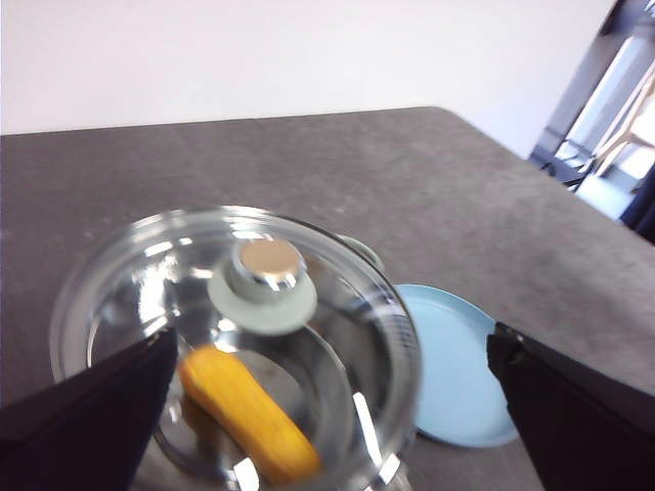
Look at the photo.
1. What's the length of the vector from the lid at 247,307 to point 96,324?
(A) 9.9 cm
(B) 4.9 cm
(A)
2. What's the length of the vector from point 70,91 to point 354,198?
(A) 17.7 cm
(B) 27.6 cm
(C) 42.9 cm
(C)
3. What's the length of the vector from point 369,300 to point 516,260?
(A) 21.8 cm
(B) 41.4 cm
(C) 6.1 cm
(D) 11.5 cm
(B)
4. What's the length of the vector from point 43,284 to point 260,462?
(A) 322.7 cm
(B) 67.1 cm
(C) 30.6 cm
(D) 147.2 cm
(C)
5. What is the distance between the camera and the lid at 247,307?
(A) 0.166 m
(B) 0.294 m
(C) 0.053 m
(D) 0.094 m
(B)
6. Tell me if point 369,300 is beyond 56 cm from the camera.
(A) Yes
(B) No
(B)
